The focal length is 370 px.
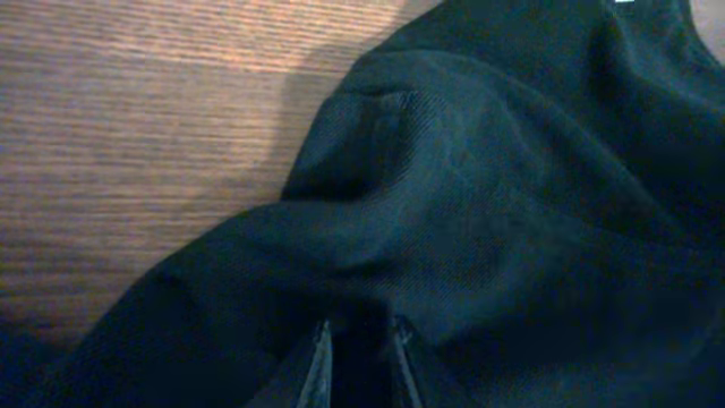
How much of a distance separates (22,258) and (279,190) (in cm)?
6.5

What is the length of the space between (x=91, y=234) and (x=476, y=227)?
11.1 centimetres

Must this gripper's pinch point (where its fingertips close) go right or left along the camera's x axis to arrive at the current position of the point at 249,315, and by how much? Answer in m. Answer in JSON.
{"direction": "left", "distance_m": 0.029}

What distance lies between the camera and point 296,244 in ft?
0.328

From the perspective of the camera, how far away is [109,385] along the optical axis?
8.5cm

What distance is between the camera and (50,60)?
0.339ft

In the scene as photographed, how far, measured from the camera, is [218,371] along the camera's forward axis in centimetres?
9.3

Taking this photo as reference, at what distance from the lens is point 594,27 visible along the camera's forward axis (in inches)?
6.23

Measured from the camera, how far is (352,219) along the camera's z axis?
0.102m

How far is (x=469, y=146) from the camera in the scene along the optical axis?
123 millimetres

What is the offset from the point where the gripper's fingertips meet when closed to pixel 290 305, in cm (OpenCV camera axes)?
(-1.9, -0.7, 0.3)

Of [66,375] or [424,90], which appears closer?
[66,375]

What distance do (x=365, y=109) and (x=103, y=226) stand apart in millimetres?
79

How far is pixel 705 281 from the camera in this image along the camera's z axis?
0.137m

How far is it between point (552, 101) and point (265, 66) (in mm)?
108

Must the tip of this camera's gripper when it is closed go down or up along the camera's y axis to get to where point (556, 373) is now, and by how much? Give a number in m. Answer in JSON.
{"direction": "down", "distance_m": 0.019}

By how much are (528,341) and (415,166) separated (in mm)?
66

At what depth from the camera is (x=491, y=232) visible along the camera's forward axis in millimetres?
121

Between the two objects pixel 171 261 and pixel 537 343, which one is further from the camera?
pixel 537 343

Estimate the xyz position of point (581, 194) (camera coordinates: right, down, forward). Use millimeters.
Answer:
(81, -4, 136)

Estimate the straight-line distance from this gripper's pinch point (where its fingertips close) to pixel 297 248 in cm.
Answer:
2.8

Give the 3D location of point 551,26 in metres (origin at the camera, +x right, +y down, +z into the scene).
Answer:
(0.078, -0.075, 0.153)

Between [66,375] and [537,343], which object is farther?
[537,343]

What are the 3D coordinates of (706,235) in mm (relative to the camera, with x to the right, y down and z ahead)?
(136, 12, 144)
